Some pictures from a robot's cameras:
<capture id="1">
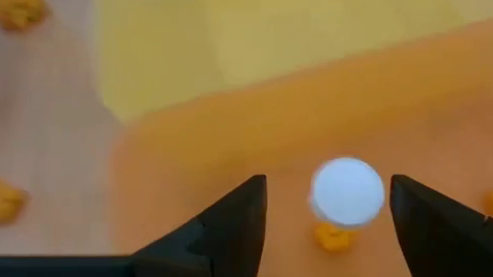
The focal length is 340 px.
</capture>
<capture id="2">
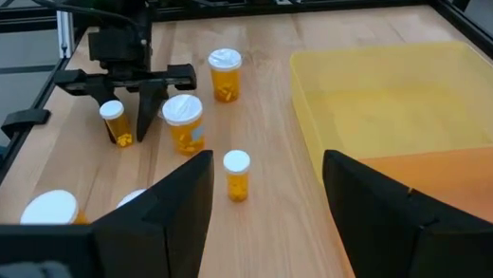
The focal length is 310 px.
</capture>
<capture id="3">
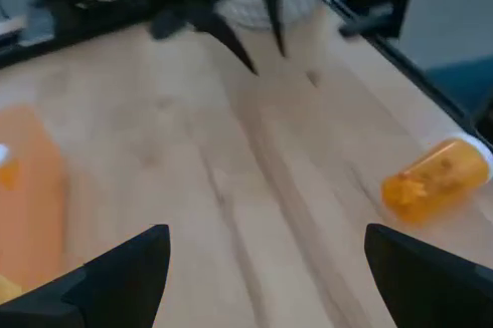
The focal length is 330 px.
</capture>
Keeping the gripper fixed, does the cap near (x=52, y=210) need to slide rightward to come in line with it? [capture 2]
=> yes
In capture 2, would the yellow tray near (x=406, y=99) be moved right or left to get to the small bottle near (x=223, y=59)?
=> left
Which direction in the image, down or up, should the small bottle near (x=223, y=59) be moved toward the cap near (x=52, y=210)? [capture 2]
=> down
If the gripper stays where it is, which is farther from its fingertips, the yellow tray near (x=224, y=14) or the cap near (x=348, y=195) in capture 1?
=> the yellow tray
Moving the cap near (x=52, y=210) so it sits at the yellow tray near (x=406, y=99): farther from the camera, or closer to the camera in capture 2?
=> farther
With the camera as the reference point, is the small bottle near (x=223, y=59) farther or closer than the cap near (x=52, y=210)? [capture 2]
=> farther
